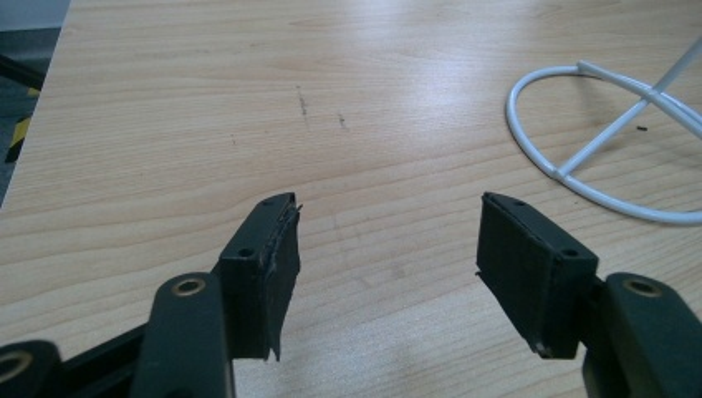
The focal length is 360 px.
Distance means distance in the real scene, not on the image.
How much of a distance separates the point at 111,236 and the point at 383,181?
0.132 m

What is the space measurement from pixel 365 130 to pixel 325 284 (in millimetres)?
100

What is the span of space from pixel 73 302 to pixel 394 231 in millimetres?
138

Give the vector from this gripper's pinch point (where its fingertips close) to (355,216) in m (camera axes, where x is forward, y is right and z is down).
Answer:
(0.065, -0.008, 0.006)

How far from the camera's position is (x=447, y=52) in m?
0.273

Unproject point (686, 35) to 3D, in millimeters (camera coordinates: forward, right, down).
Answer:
(318, 297, -145)

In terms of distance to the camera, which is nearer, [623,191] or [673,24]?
[623,191]

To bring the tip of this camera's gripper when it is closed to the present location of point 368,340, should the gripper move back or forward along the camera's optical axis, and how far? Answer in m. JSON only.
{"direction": "forward", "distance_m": 0.030}

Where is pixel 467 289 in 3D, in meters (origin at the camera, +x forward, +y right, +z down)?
(0.157, 0.051, 0.039)

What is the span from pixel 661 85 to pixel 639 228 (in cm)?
8.6

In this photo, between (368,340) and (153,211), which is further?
(153,211)

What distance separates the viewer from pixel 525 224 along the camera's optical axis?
0.082 m

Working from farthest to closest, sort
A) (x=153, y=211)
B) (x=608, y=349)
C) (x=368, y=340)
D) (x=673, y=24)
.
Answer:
1. (x=673, y=24)
2. (x=153, y=211)
3. (x=368, y=340)
4. (x=608, y=349)

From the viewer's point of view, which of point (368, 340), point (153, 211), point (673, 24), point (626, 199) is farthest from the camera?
point (673, 24)

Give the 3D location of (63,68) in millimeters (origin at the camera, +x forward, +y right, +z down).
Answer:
(231, -186, -84)

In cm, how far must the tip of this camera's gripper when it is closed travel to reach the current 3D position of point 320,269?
6.0

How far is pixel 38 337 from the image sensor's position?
134 millimetres

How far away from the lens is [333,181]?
0.621ft

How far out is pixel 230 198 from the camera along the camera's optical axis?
0.585 ft

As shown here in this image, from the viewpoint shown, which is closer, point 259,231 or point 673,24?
point 259,231

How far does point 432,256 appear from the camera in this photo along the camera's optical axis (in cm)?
16.6

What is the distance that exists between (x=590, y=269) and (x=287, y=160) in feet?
0.508

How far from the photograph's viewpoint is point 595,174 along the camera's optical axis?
8.05 inches

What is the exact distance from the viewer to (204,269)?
15.5cm

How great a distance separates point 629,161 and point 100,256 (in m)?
0.287

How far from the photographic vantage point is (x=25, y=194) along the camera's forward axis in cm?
17.2

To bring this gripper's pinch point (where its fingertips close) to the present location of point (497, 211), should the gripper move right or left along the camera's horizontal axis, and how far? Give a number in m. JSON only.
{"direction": "right", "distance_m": 0.027}
